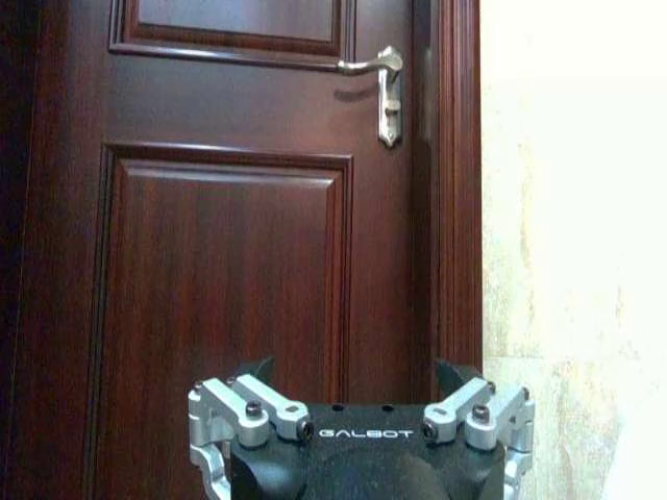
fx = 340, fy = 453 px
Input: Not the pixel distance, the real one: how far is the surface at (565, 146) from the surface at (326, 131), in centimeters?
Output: 41.3 cm
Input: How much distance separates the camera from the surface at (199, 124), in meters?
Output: 0.621 m
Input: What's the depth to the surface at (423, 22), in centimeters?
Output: 61.8 cm
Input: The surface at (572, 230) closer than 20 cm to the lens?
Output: no
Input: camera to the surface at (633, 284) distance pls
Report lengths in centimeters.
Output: 55.9 cm
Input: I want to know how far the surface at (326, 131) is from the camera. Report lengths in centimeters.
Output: 64.1 cm
